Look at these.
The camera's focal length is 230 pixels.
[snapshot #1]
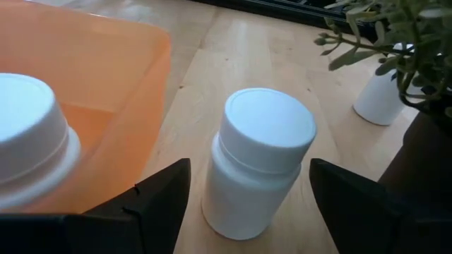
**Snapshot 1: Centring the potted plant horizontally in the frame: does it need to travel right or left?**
Left.

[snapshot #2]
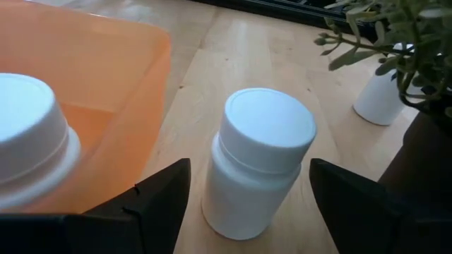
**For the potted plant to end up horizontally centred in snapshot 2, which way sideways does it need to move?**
Left.

